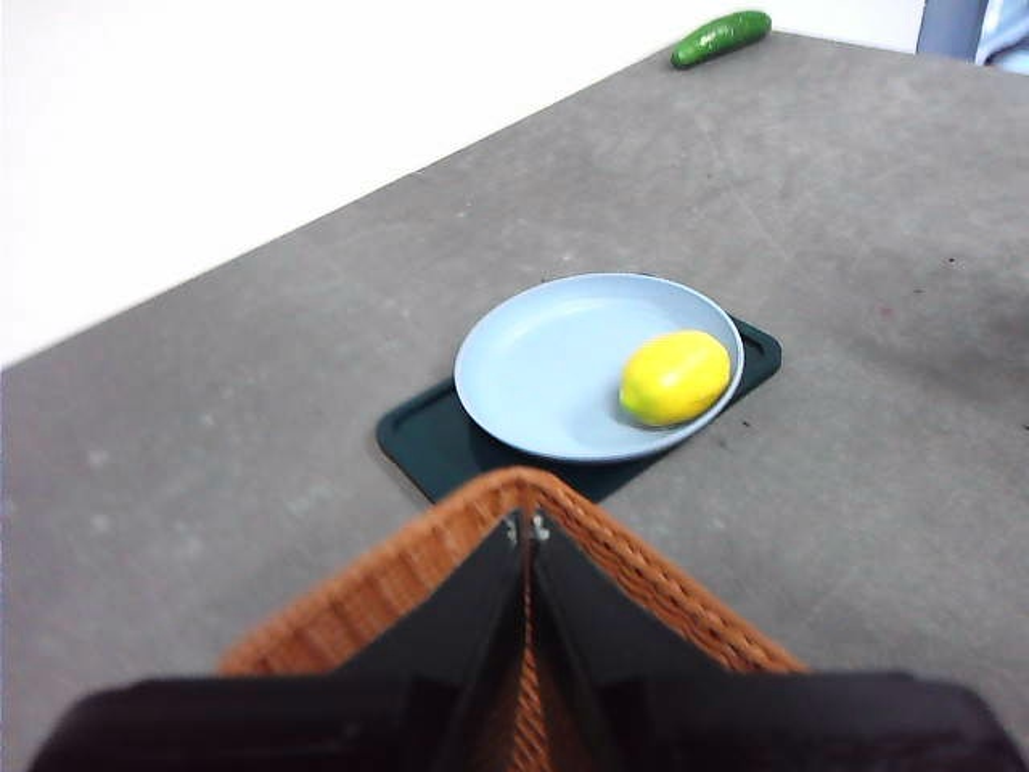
How broad is the lemon?
Answer: 7.3 cm.
Find the distance between the wicker basket and the camera.
Answer: 35.7 cm.
How far is the plate from where the picture was taken?
Answer: 55.7 cm.
Give an estimate of the distance between the lemon at (677, 373) and the wicker basket at (323, 628).
Answer: 25.2 cm.
